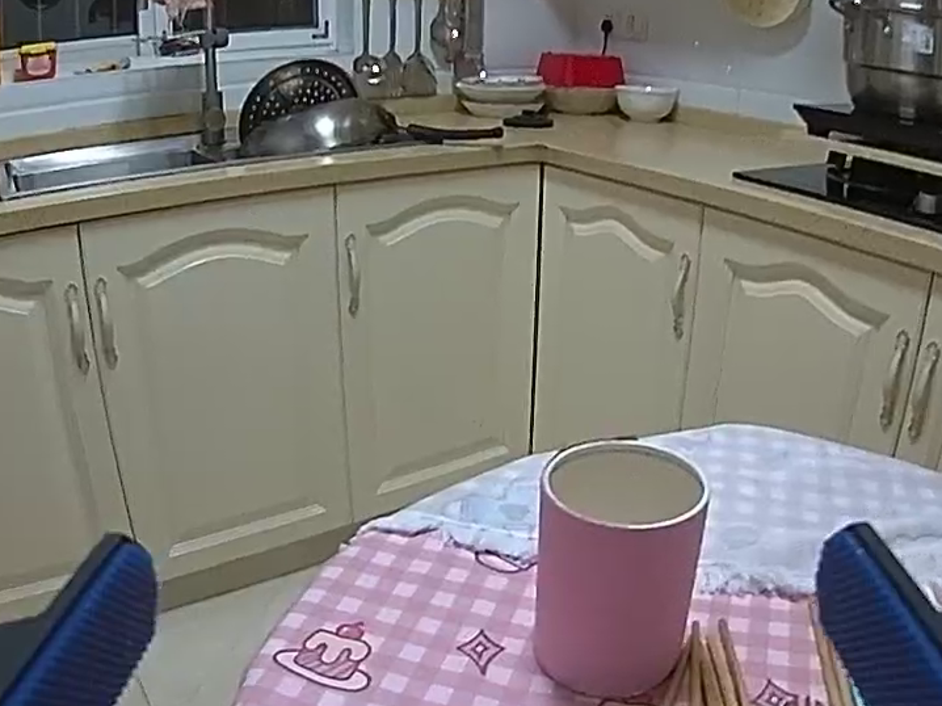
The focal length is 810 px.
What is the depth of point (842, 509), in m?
0.527
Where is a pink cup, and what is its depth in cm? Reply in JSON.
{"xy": [647, 554], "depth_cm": 34.7}
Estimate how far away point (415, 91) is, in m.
1.987
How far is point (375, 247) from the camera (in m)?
1.403
